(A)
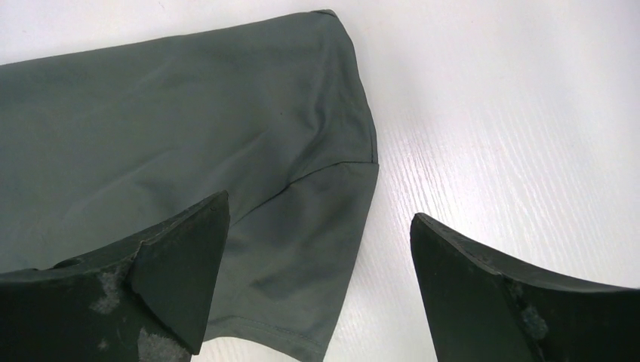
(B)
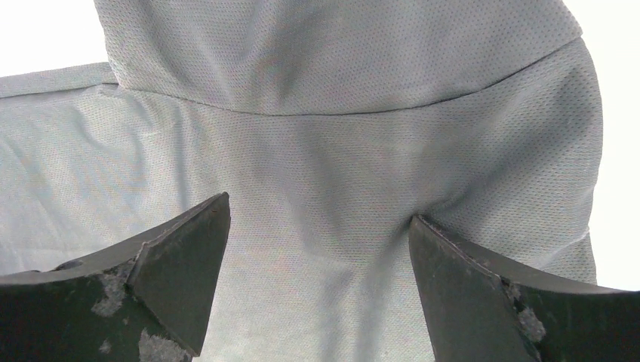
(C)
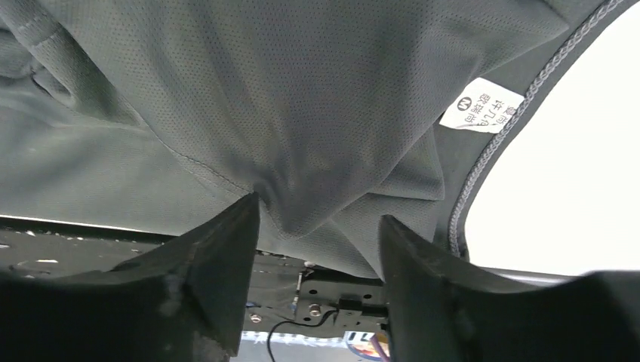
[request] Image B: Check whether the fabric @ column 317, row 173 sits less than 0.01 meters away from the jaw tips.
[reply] no
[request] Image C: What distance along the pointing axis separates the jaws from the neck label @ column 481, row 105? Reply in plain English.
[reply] Depth-wise, along the approach, the neck label @ column 481, row 105 lies in front of the fingers by 0.041 meters.
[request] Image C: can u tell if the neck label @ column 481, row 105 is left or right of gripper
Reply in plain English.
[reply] In the photo, the neck label @ column 481, row 105 is found to the right of the gripper.
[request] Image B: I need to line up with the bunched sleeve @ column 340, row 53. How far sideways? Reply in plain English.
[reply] The sideways correction needed to align the end effector with the bunched sleeve @ column 340, row 53 is 0.010 meters right.
